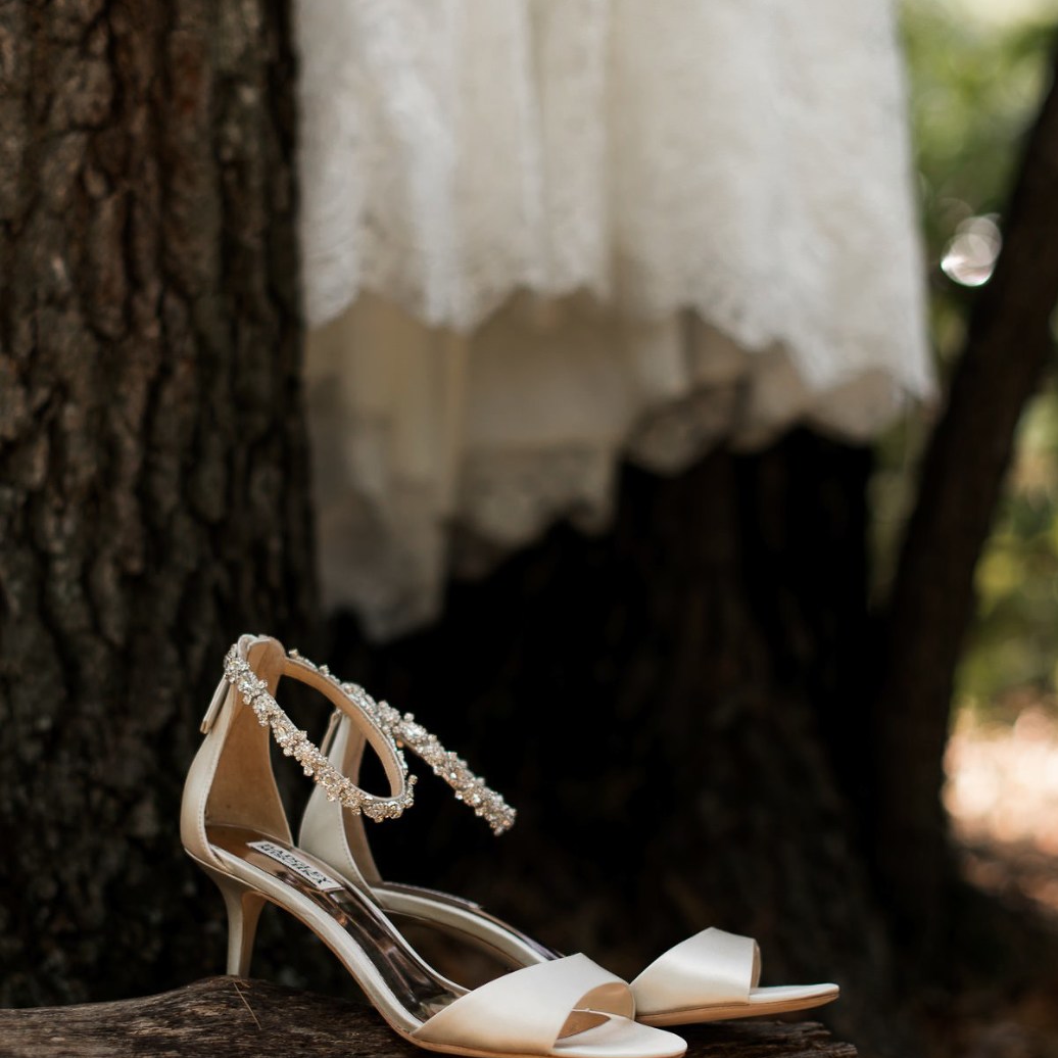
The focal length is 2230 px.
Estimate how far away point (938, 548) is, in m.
1.434
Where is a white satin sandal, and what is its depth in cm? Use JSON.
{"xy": [658, 991], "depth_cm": 87.8}
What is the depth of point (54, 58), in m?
0.991
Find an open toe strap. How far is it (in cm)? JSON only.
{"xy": [529, 1009], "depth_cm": 83.5}
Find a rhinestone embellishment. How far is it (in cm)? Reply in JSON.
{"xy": [426, 752], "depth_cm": 95.6}
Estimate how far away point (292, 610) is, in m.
1.098
